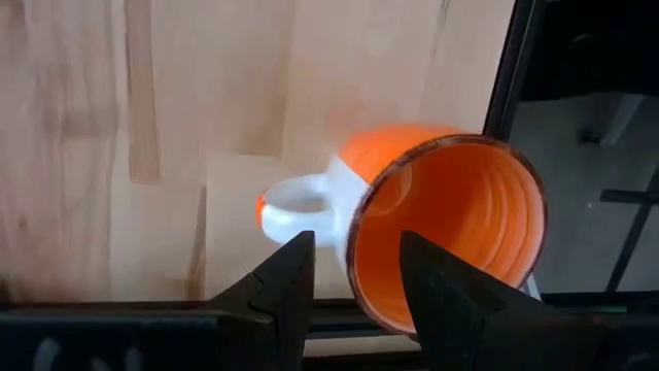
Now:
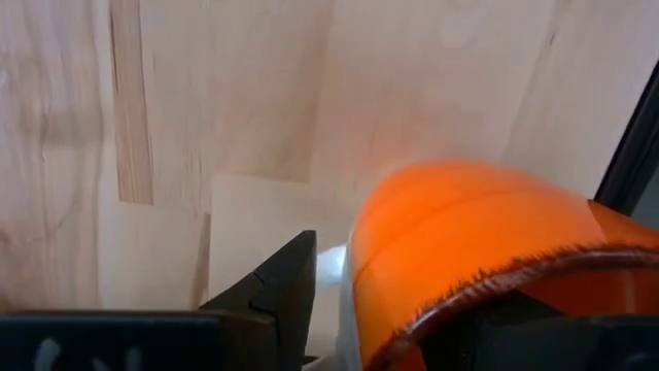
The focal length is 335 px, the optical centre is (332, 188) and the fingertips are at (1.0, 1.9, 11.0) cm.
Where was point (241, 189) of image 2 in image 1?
[230, 164]
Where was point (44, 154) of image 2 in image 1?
[64, 145]
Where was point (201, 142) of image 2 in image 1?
[198, 130]
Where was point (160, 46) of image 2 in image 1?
[166, 59]
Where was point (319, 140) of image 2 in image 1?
[288, 124]
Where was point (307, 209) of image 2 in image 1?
[281, 177]
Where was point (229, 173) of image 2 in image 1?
[219, 152]
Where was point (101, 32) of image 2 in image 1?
[118, 49]
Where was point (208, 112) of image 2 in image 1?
[204, 106]
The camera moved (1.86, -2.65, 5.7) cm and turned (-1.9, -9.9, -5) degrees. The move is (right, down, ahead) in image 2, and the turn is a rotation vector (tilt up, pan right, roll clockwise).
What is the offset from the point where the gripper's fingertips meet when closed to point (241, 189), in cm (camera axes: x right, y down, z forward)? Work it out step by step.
Match in image 1: (230, 164)
Lens distortion: small
Corrected for the turn = (230, 164) rotated by (1.9, 9.9, 5) degrees = (293, 148)
Shift in x = 293 − 241 = 52 px
Pixels from centre = 293 − 332 = -39 px
Depth = (focal length × move right − pixels from centre × move ahead) / shift = (335 × 1.86 − (-39) × 5.7) / 52 = (623.1 − (-222.3)) / 52 = 845.4 / 52 = 16.3 cm
Right of the camera = (x − centre x) × depth / focal length = (241 − 332) × 16.3 / 335 = -4.4 cm
Down from the camera = (y − centre y) × depth / focal length = (189 − 188) × 16.3 / 335 = 0.0 cm
From the fingertips = (right, down, depth) − fingertips = (-4.4, 0.0, 16.3) − (1.0, 1.9, 11.0) = (-5.4, -1.9, 5.3) cm
Would closing now pinch that exact spot? no
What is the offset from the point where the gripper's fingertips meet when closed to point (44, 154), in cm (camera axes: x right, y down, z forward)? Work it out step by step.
Match in image 1: (64, 145)
Lens distortion: small
Corrected for the turn = (64, 145) rotated by (1.9, 9.9, 5) degrees = (151, 120)
Shift in x = 151 − 44 = 107 px
Pixels from centre = 151 − 332 = -181 px
Depth = (focal length × move right − pixels from centre × move ahead) / shift = (335 × 1.86 − (-181) × 5.7) / 107 = (623.1 − (-1031.7)) / 107 = 1654.8 / 107 = 15.5 cm
Right of the camera ≈ -13.5 cm
Down from the camera ≈ -1.6 cm
From the fingertips = (right, down, depth) − fingertips = (-13.5, -1.6, 15.5) − (1.0, 1.9, 11.0) = (-14.5, -3.5, 4.5) cm
Would closing now pinch that exact spot? no
